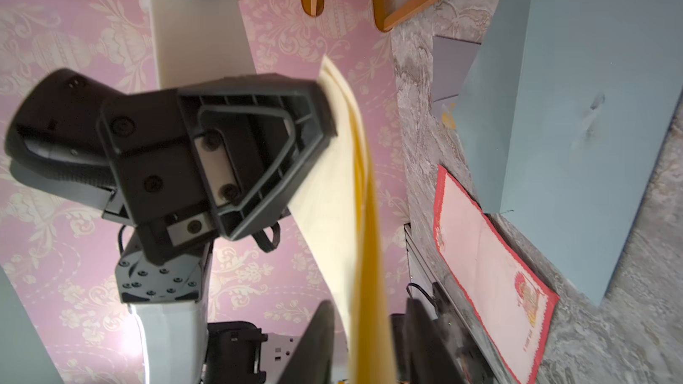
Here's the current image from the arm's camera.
fingertips to the sheet at (348, 152), forward component along the approach axis only? Answer in cm. Roughly is fine. Digits only.
=> 1
Estimate the sideways and vertical offset of the sheet at (348, 152) from the gripper's line of sight. Answer in cm. Roughly is fine. Digits only. Count left and down as positive.
=> (+1, -5)
